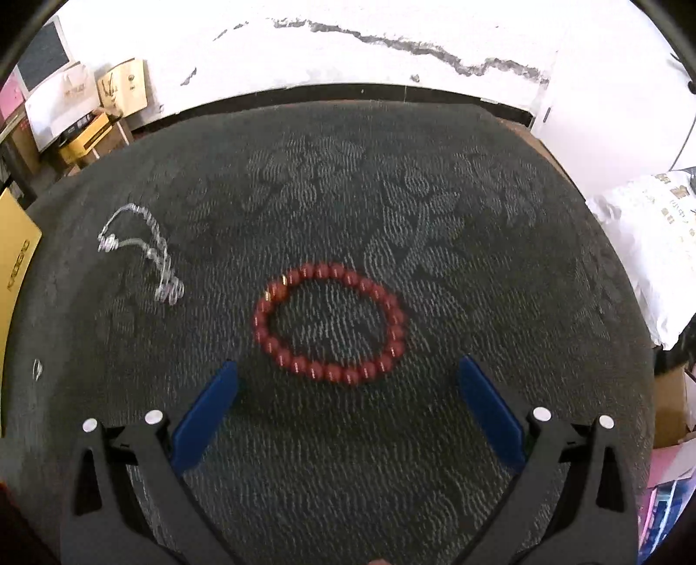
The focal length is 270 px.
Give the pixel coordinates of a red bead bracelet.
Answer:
(330, 324)

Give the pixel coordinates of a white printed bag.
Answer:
(644, 244)

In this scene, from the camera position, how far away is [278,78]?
3.385ft

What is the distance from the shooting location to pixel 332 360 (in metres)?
0.115

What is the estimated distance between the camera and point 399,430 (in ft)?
0.327

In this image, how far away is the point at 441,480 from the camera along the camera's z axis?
0.087m

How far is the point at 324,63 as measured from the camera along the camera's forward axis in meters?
0.980

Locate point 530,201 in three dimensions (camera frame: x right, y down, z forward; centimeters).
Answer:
(14.4, -6.7, 17.0)

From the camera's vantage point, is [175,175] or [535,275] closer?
[535,275]

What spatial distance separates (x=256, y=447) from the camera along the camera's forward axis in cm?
9.5

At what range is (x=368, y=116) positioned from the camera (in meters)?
0.225

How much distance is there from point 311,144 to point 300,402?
0.191 m

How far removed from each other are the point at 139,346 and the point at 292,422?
9.9 cm

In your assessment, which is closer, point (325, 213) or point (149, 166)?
point (325, 213)

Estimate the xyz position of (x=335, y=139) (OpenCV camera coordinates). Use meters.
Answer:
(-0.012, -0.122, 0.201)

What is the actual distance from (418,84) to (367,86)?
27.0 centimetres

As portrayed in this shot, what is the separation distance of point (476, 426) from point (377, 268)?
92 mm

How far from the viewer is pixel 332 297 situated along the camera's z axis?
0.428ft
